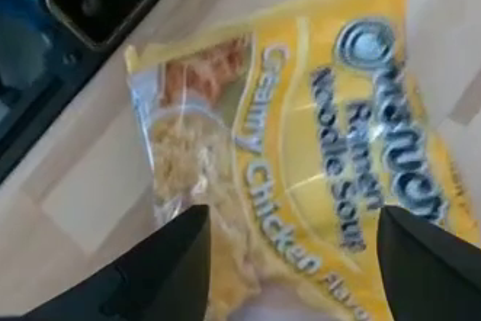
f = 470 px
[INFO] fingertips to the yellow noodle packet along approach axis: 2.0 in.
